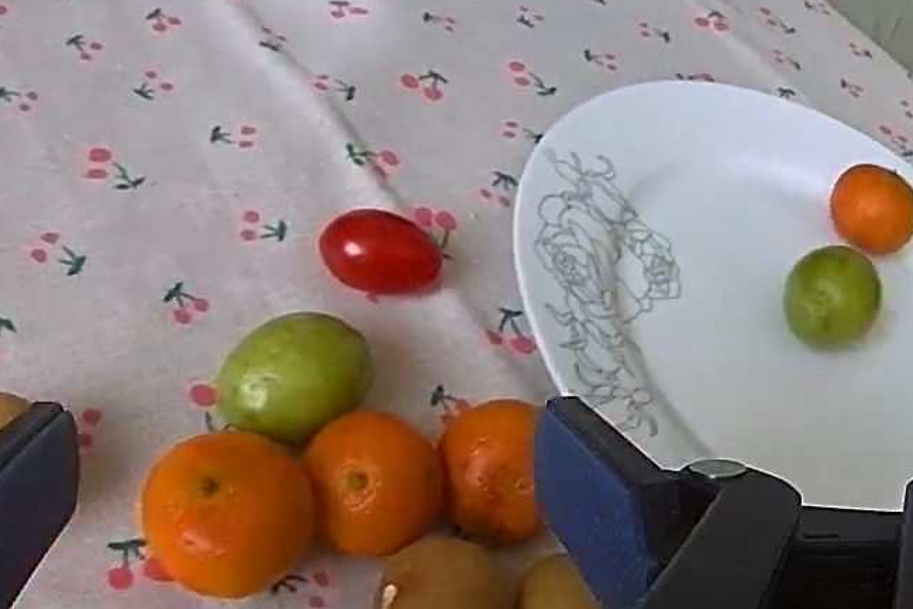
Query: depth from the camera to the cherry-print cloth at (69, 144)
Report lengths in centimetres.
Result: 27.8 cm
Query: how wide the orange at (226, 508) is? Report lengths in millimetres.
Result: 33 mm
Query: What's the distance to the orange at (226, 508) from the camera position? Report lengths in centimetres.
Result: 18.5 cm
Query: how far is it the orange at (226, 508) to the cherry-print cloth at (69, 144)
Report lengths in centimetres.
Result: 12.6 cm
